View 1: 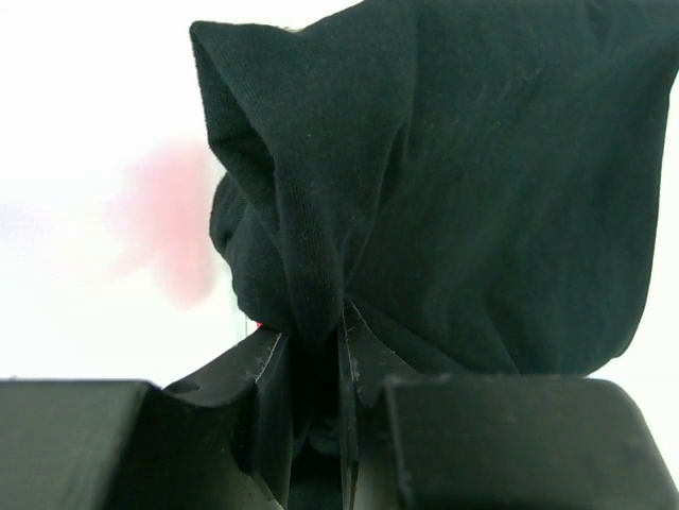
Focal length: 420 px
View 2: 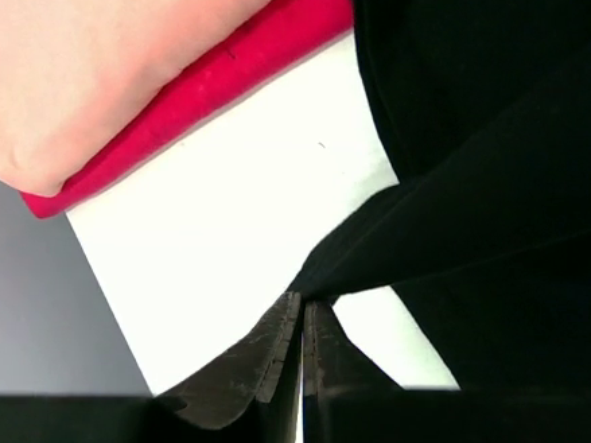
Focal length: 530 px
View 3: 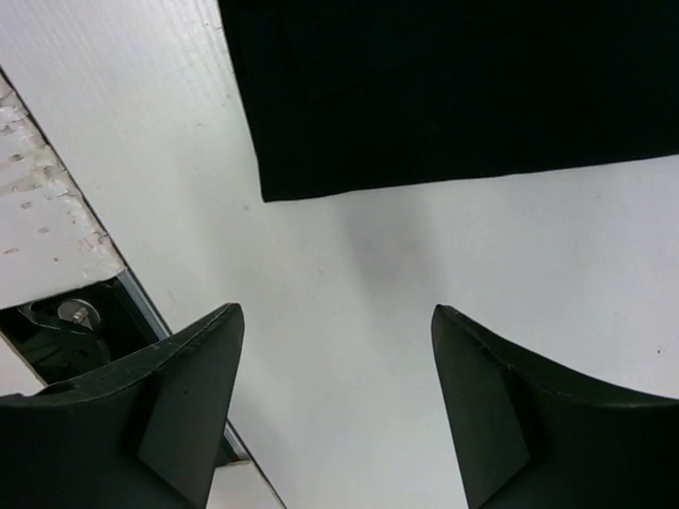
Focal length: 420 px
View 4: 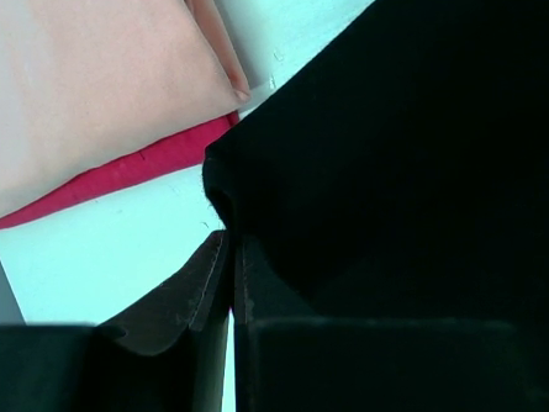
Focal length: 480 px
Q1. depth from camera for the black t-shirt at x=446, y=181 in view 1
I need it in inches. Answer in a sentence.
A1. Measured from the camera, the black t-shirt at x=446, y=181 in view 1 is 9.2 inches away.

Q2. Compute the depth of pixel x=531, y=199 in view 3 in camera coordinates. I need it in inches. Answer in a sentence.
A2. Along the camera's viewing axis, pixel x=531, y=199 in view 3 is 9.8 inches out.

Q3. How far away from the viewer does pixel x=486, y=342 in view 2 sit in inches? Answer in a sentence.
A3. From where the picture was taken, pixel x=486, y=342 in view 2 is about 7.9 inches away.

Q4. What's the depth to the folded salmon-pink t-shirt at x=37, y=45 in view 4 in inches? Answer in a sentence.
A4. The distance between the lens and the folded salmon-pink t-shirt at x=37, y=45 in view 4 is 8.7 inches.

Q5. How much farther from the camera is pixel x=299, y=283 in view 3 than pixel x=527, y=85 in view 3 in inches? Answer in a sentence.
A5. The additional distance from the camera to pixel x=299, y=283 in view 3, beyond pixel x=527, y=85 in view 3, is 2.6 inches.

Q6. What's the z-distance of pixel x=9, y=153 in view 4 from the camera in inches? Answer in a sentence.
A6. The camera is separated from pixel x=9, y=153 in view 4 by 10.0 inches.

